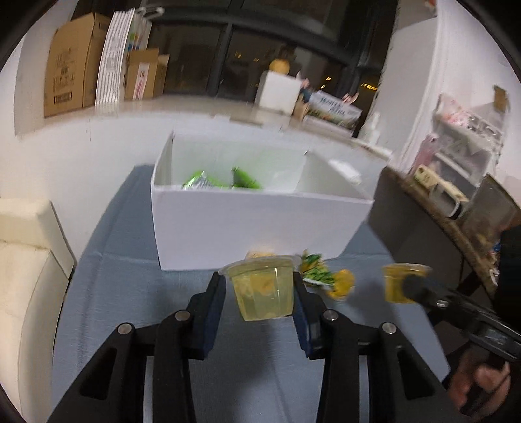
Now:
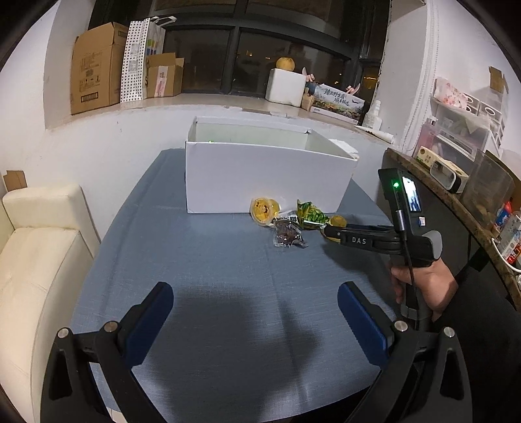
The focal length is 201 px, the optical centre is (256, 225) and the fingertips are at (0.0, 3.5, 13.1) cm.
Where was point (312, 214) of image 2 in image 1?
[316, 273]
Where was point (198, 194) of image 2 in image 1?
[173, 250]
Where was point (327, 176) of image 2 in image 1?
[337, 222]
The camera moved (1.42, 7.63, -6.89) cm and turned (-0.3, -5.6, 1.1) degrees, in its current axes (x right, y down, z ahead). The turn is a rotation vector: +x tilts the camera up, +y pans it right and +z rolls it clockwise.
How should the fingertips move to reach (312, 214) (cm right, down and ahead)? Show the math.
Same point in image 1: (316, 273)
Lens distortion: small
With the camera's turn undone = (316, 273) rotated by (0.3, 5.6, -1.1) degrees = (339, 272)
Shift in y = 272 - 214 = 58 px
Pixels from centre = 272 - 225 = 47 px
Depth = (focal length × move down - pixels from centre × move ahead) / shift = (201 × 7.63 - 47 × (-6.89)) / 58 = (1533.63 - (-323.83)) / 58 = 1857.46 / 58 = 32.0 cm
Right of the camera ≈ 9.1 cm
Down from the camera ≈ -1.8 cm
Offset = (right, down, depth) - fingertips = (9.1, -1.8, 32.0) - (0.0, 3.5, 13.1) = (9.1, -5.3, 18.9) cm
Between the fingers? no
